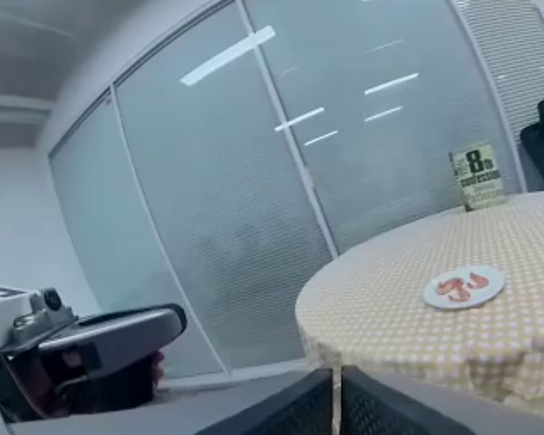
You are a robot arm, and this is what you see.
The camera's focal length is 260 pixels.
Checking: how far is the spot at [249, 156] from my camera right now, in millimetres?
1444 mm
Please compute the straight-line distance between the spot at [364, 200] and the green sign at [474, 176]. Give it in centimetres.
55.7 cm
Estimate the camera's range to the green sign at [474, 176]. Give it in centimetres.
77.3 cm
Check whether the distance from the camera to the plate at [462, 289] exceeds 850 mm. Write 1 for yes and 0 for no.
0
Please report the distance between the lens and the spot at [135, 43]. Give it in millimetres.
1672 mm
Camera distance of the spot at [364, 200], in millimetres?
1243 mm
